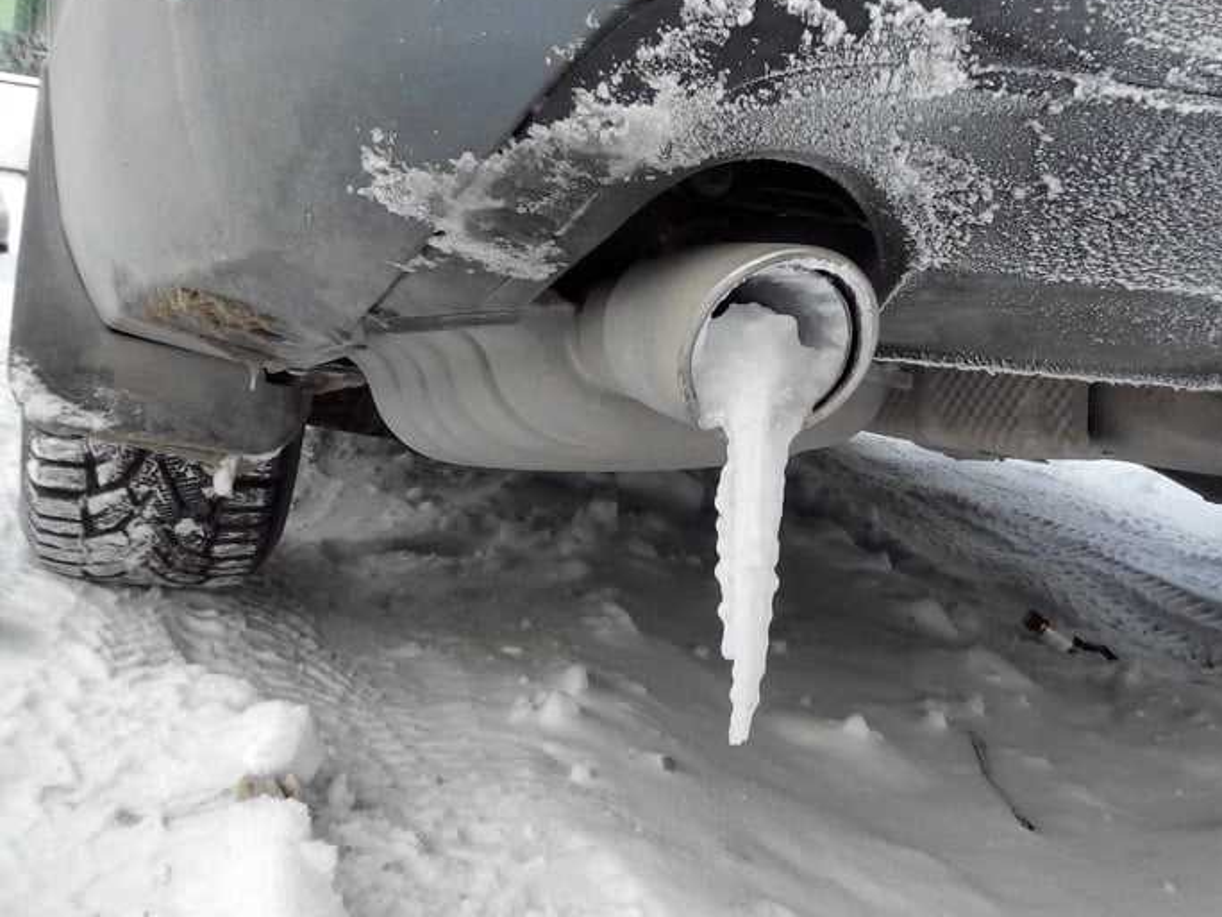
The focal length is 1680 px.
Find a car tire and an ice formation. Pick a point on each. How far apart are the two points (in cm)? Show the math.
Car tire: pixel (147, 513), depth ≈ 117.9 cm
Ice formation: pixel (754, 469), depth ≈ 80.7 cm
Gap across the image ≈ 43.3 cm
Depth gap = 117.9 - 80.7 = 37.2 cm
Total distance = sqrt(gap across the image^2 + depth gap^2) = sqrt(43.3^2 + 37.2^2) = 57.1 cm
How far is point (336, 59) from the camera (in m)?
0.752
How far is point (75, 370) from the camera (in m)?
1.063
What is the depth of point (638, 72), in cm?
71.5
